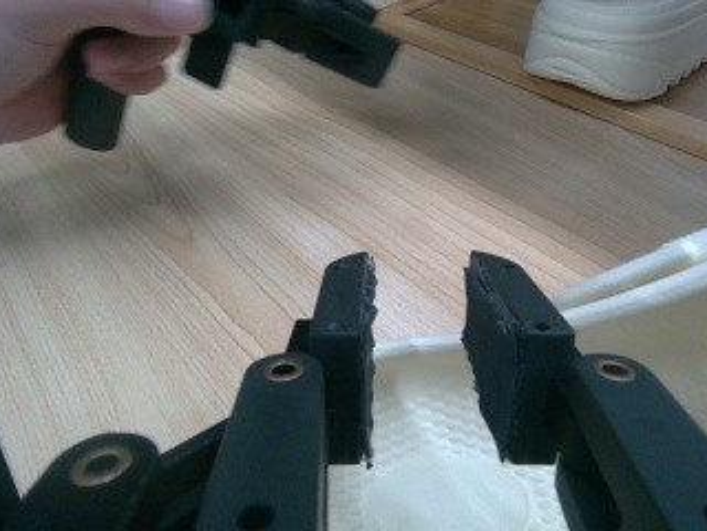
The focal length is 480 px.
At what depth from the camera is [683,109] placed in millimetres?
275

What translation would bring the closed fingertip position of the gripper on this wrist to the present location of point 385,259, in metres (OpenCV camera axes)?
(0.000, -0.009, 0.109)

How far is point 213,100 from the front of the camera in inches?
13.09

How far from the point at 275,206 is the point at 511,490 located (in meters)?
0.171

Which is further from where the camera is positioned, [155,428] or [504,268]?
[155,428]

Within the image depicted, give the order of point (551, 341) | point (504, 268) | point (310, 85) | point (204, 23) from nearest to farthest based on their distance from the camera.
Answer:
point (551, 341) < point (504, 268) < point (204, 23) < point (310, 85)

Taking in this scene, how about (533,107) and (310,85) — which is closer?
(533,107)

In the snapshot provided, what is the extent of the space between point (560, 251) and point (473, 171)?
0.068 meters

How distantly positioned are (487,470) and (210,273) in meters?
0.145

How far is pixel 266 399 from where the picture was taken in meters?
0.065

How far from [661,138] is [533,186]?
0.281 feet

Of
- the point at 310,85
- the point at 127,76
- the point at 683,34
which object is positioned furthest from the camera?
the point at 310,85

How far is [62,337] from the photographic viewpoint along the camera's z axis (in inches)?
8.24

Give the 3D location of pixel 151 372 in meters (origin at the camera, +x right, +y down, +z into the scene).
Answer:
(-0.079, 0.042, 0.193)

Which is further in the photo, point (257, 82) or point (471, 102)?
point (257, 82)

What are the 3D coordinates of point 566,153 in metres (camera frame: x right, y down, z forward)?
(0.120, -0.062, 0.262)

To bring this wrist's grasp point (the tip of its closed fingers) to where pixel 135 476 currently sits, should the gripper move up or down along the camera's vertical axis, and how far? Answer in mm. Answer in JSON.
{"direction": "down", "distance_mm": 17}

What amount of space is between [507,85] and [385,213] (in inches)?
5.86

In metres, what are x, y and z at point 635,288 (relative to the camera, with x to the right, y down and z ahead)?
(0.059, 0.005, 0.096)

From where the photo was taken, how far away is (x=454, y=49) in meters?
0.341

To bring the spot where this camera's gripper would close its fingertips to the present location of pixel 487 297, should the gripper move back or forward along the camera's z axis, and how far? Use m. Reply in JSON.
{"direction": "back", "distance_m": 0.024}

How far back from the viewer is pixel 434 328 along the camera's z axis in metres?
0.194

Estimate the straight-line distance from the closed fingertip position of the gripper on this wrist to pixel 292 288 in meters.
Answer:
0.111

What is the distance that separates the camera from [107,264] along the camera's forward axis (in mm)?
236

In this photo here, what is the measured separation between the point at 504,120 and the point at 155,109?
0.230 metres

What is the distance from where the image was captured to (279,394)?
0.065 m

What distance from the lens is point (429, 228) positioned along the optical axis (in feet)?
0.761
